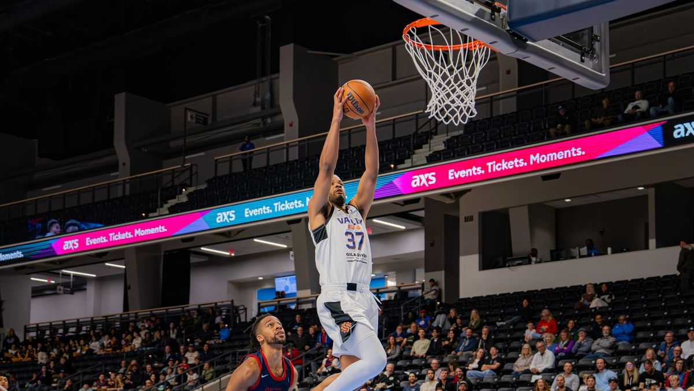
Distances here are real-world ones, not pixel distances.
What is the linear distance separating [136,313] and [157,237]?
4.36m

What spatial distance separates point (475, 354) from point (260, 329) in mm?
9907

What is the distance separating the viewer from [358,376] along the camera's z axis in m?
5.58

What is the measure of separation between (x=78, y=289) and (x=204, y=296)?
6195mm

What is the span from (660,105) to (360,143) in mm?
9874

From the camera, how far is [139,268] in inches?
1078

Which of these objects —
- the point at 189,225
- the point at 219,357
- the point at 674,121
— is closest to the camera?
the point at 674,121

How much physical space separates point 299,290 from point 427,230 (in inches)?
151

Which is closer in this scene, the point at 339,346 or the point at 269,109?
the point at 339,346

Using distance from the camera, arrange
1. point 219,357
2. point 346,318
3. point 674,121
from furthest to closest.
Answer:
point 219,357, point 674,121, point 346,318

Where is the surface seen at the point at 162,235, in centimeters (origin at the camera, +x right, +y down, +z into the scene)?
(-488, 105, 2306)

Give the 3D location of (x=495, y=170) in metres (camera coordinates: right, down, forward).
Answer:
(3.03, -0.52, 17.86)

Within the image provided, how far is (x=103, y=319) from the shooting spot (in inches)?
1147

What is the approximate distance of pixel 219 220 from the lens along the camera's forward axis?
2211cm

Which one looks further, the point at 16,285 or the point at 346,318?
the point at 16,285

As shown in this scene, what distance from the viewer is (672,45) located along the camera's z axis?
20766 millimetres

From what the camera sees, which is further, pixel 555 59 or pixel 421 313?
pixel 421 313

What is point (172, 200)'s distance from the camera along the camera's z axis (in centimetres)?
2547

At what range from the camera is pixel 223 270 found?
32188mm

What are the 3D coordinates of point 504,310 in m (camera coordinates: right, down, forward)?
(3.19, 2.32, 17.72)

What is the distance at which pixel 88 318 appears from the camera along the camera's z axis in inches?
1153

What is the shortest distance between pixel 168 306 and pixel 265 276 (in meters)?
4.43

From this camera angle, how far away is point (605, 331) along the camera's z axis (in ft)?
46.8
